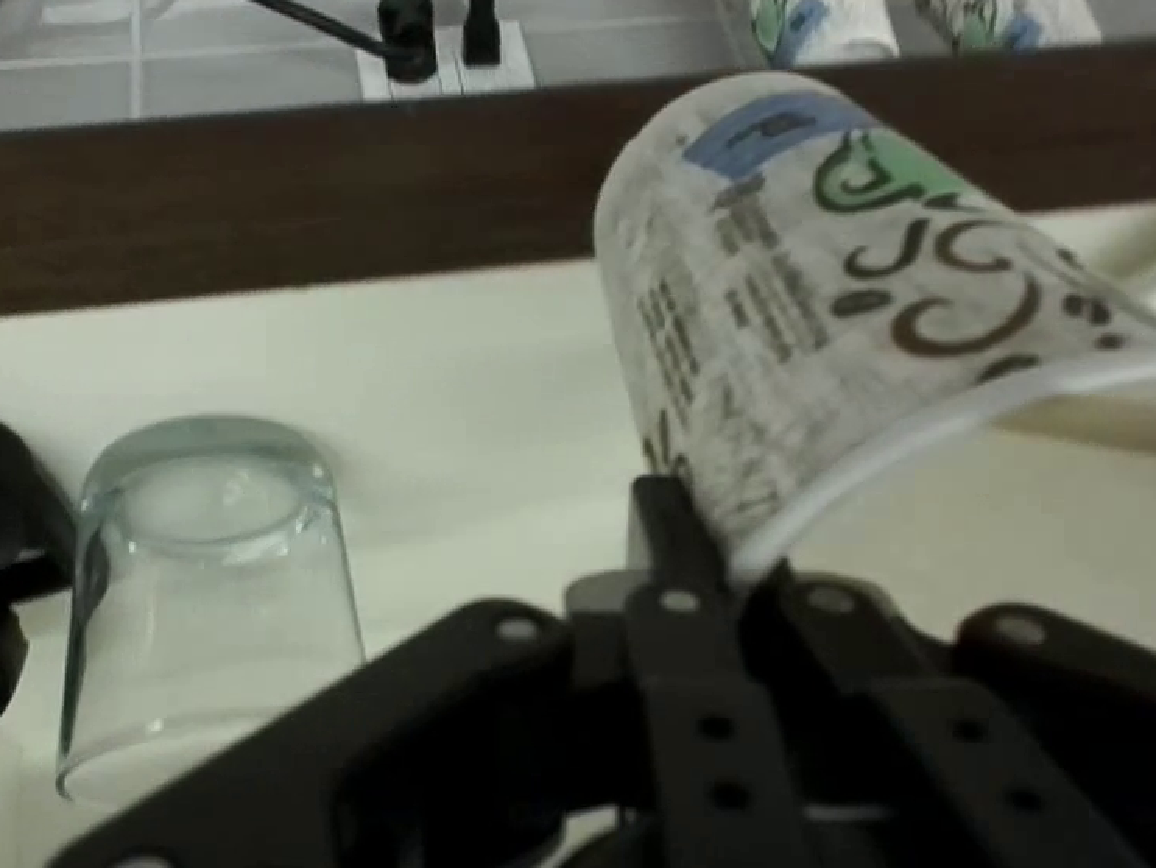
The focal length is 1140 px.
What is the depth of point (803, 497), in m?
0.139
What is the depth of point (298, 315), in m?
0.269
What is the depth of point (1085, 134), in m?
0.297
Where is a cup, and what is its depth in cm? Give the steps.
Pixel: (212, 597)
Endpoints: (73, 601), (356, 626)
Size in pixels = √((356 − 73)² + (626 − 601)²) = 284 px
True size ≈ 7.5 cm
Distance = focal length × true size ÷ size in pixels = 1140 × 7.5 ÷ 284 = 30.1 cm
